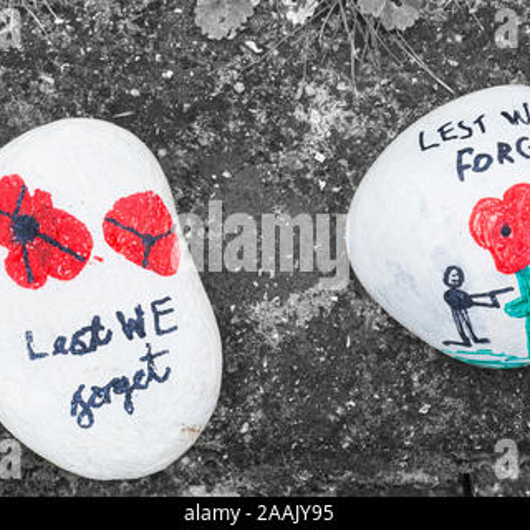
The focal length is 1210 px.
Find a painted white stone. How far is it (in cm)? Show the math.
Position in the image: (75, 302)
Edge pixels: (35, 130), (131, 477)
Span in pixels = sqrt((131 - 35)**2 + (477 - 130)**2) = 360 px
Real span ~ 9.8 cm
Depth = focal length * real span / span in pixels = 1210 * 9.8 / 360 = 32.9 cm
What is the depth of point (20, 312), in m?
0.324
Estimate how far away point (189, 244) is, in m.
0.347
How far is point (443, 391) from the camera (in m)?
0.349
